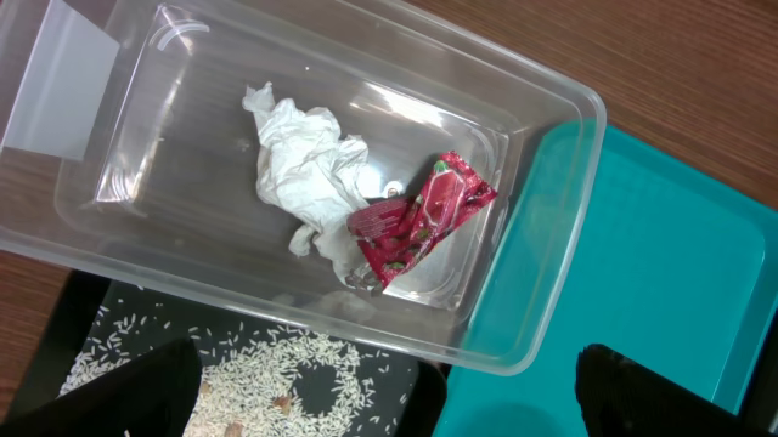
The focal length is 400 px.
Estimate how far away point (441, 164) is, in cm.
30.8
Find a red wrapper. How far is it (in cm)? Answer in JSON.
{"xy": [401, 226], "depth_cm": 28.8}
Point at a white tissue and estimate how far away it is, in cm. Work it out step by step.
Pixel: (309, 163)
Edges: (257, 191), (357, 175)
Size in the image = √((357 - 257)² + (191 - 175)²) = 101 px
True size ≈ 7.1 cm
Depth = focal length × true size / size in the image = 400 × 7.1 / 101 = 28.1 cm
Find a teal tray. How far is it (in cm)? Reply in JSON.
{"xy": [669, 296], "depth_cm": 38.5}
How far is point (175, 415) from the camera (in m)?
0.085
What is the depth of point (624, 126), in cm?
36.9
